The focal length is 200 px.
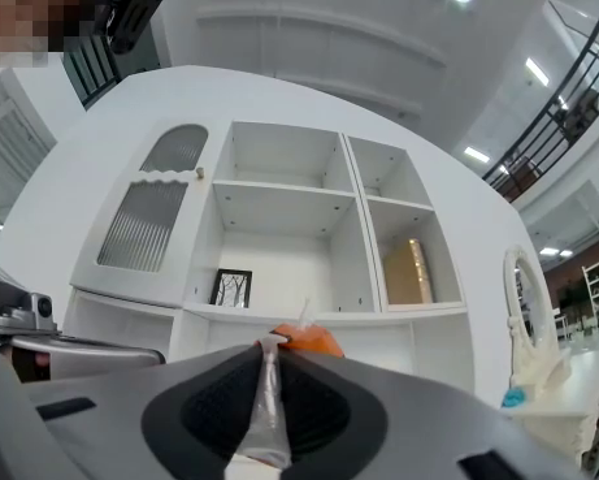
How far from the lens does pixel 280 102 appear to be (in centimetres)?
120.3

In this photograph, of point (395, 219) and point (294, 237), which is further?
point (294, 237)

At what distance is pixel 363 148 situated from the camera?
708 mm

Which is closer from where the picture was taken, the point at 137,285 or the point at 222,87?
the point at 137,285

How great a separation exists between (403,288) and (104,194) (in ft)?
4.132

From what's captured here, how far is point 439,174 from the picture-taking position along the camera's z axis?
1.155 meters

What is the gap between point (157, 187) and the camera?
0.416m

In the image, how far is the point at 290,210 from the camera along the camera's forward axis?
1.874 feet

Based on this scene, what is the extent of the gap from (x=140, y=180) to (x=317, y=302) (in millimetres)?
629

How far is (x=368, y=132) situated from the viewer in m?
1.198

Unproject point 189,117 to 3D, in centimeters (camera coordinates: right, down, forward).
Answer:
(-37.8, -43.8, 56.1)

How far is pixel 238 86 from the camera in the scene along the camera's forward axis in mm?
1278

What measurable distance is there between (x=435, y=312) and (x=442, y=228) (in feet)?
0.853

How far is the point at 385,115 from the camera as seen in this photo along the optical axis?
3.566 meters

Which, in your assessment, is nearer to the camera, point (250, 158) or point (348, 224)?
point (348, 224)

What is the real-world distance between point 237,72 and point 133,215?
188.7 centimetres

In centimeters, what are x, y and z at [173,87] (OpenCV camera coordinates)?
(-101.1, -129.4, 119.4)
